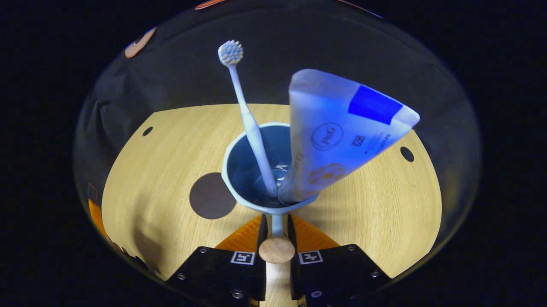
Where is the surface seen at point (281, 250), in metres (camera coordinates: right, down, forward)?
(0.004, 0.067, 0.068)

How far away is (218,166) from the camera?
9.43 inches

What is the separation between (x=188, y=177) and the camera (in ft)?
0.734

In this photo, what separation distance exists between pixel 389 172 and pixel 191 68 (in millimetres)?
578

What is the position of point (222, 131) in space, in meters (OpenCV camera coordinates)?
(-0.119, -0.066, 0.292)

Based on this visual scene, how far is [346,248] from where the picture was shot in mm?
62

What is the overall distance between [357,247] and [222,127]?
33.7cm

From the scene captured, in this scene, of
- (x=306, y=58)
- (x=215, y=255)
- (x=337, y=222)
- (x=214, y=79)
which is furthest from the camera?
(x=214, y=79)

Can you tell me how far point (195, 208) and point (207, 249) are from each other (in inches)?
6.09

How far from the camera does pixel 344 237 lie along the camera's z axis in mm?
153

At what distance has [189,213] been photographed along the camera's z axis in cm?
18.2

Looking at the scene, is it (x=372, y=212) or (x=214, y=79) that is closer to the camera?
(x=372, y=212)

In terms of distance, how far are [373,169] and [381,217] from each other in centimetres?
11.0

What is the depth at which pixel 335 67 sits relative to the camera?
227 millimetres

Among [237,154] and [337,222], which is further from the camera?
[337,222]

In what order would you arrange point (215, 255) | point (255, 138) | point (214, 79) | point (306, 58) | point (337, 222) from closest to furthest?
point (215, 255) < point (255, 138) < point (337, 222) < point (306, 58) < point (214, 79)

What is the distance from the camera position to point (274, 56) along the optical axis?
22.8 centimetres

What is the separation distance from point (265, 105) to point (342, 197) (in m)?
0.321

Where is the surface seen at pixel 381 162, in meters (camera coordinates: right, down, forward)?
(0.230, 0.013, 0.228)

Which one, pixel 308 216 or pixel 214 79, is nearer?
pixel 308 216

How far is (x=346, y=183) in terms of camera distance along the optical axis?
0.684 ft

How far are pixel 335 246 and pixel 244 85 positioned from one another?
1.339ft

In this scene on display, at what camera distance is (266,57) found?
0.233m
